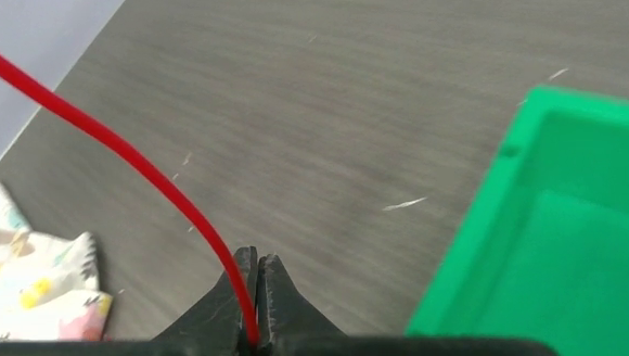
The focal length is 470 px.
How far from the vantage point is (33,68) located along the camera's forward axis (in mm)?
561

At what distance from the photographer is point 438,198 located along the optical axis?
29.4cm

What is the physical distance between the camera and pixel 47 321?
315 millimetres

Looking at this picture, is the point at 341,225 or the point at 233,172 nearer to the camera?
the point at 341,225

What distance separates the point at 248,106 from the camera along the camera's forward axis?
1.277 ft

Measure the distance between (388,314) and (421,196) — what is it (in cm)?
7.5

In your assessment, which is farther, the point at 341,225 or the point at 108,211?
the point at 108,211

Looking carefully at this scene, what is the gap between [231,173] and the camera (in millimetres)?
361

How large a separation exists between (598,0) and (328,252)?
0.769 ft

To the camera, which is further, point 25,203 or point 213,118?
point 25,203

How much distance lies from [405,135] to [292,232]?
10.0 centimetres

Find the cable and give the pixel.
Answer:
(84, 121)

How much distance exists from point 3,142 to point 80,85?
0.516ft

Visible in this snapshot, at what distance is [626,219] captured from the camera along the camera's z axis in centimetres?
25.1

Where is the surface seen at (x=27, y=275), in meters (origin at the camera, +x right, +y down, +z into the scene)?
(-0.239, 0.080, 0.363)

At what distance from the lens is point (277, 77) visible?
39.3cm

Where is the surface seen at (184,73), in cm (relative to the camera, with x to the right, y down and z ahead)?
(-12.3, -9.9, 44.1)

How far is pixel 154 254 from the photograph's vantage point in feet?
1.147
